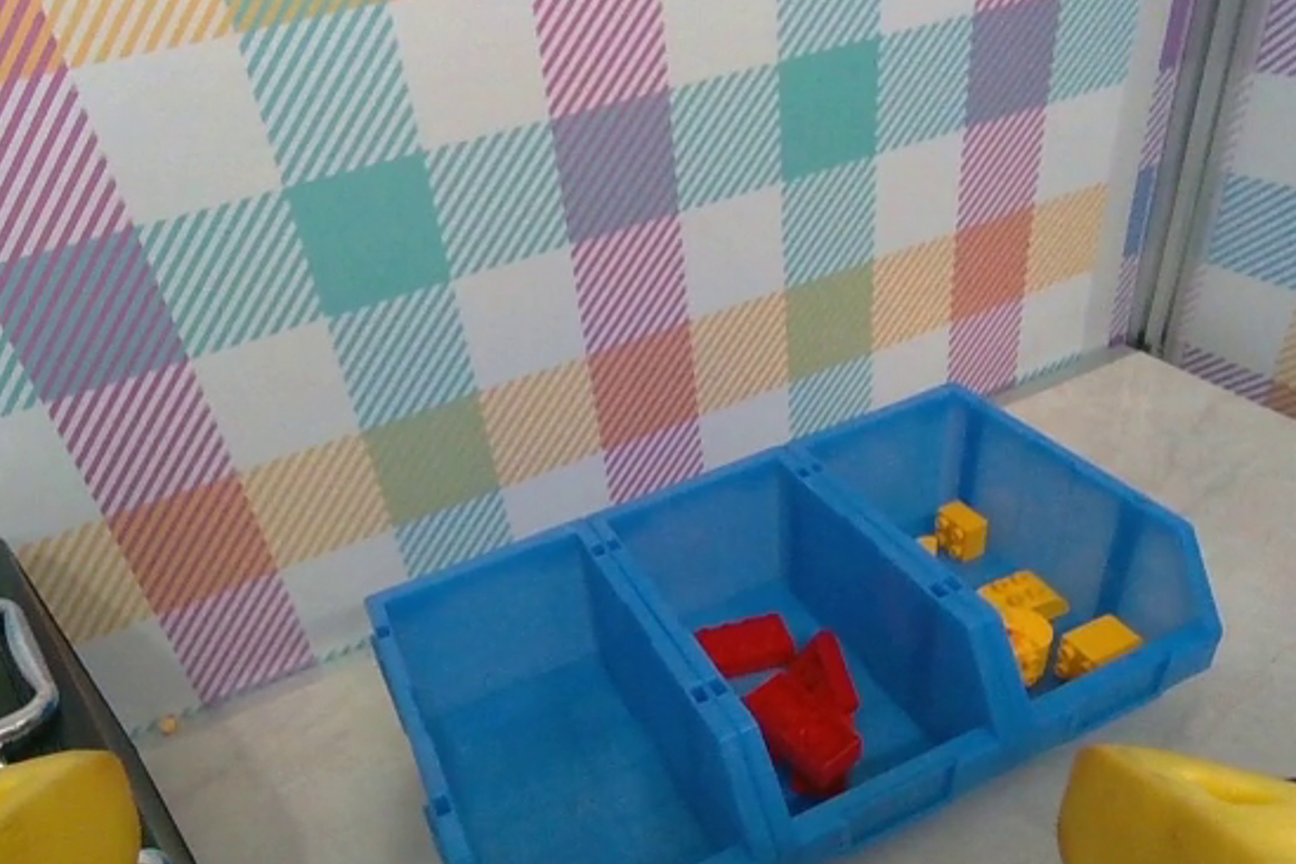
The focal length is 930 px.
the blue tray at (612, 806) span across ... 9.8 inches
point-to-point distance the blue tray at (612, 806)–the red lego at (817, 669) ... 6.2 inches
